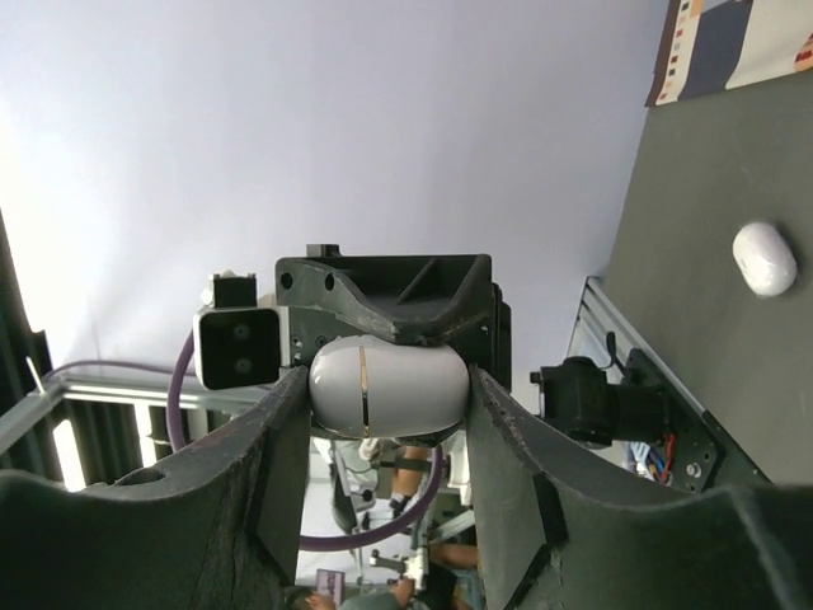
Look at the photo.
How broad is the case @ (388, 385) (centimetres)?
2.5 cm

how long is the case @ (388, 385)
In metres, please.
0.042 m

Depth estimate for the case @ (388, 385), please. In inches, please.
5.1 in

